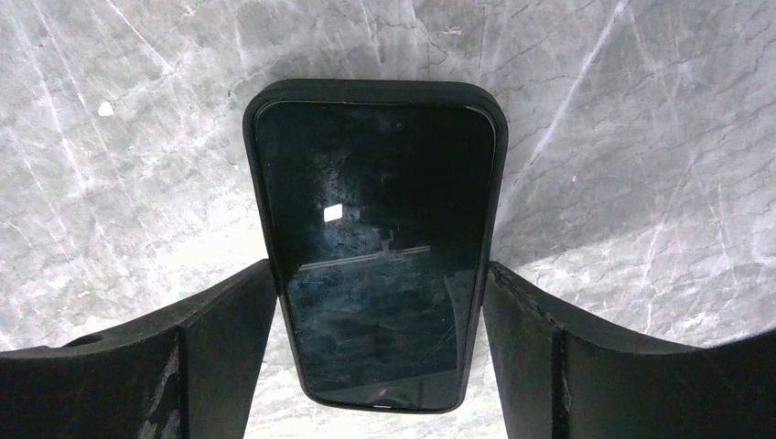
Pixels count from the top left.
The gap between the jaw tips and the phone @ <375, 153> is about 5.1 centimeters.
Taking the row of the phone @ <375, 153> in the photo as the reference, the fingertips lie below it.
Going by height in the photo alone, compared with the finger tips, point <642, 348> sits lower.
